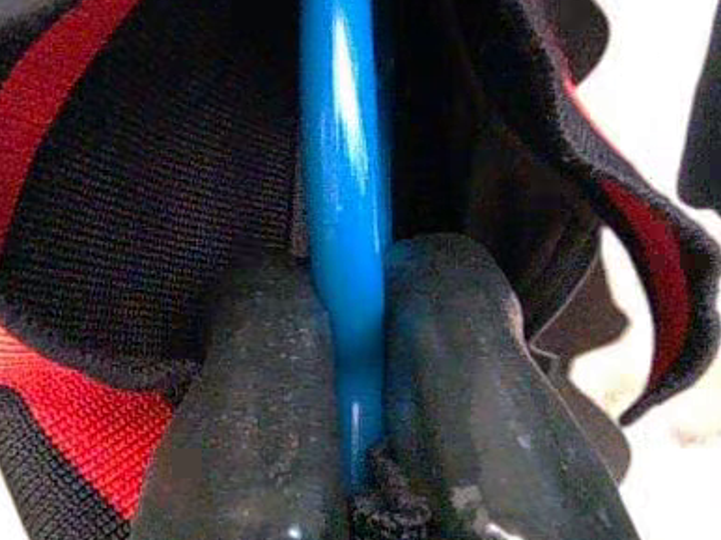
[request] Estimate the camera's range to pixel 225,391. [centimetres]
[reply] I'd estimate 6.5 cm.
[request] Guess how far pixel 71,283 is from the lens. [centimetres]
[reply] That's 8.4 cm.
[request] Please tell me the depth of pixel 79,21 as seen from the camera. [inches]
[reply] 2.9 in.
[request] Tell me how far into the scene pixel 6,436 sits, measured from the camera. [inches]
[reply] It's 3.7 in away.
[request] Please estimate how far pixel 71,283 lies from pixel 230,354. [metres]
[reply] They're about 0.025 m apart.
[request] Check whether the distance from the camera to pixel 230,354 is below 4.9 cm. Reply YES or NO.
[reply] NO
